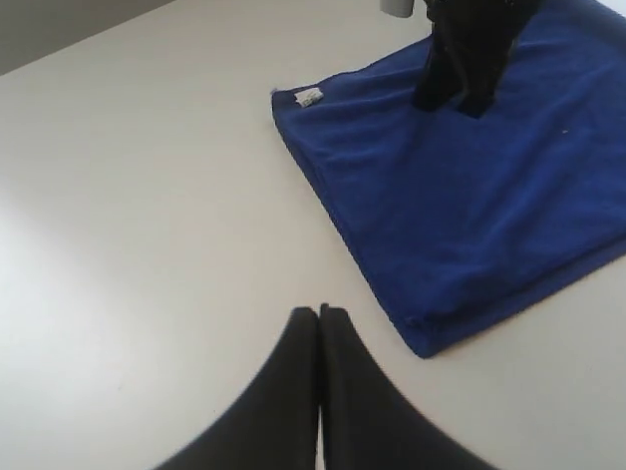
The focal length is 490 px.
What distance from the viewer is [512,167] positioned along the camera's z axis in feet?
1.293

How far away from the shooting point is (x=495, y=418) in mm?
300

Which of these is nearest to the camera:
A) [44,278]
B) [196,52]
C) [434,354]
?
[434,354]

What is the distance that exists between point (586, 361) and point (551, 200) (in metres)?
0.122

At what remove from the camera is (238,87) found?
1.772ft

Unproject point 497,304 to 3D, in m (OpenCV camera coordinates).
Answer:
(0.125, 0.047, 0.337)

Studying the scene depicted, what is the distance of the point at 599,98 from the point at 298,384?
438mm

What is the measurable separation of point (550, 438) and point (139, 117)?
0.486 metres

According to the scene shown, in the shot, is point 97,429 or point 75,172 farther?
point 75,172

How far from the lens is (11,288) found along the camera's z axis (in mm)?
439

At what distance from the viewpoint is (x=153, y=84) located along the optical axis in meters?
0.577

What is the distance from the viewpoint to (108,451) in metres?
0.336

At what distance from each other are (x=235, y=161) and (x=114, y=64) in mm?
270

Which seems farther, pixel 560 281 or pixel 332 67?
pixel 332 67

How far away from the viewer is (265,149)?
0.475 metres

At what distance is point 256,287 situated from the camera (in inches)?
15.26

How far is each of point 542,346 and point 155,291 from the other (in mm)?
289

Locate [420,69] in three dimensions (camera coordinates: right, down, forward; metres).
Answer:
(0.104, -0.161, 0.474)

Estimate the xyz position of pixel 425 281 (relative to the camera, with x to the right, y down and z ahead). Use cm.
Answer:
(8.0, 3.3, 35.3)

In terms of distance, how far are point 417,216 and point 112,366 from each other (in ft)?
0.847

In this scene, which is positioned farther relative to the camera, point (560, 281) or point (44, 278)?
point (44, 278)

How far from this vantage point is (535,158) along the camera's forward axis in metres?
0.397

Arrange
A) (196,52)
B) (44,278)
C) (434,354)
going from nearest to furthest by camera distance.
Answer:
(434,354), (44,278), (196,52)
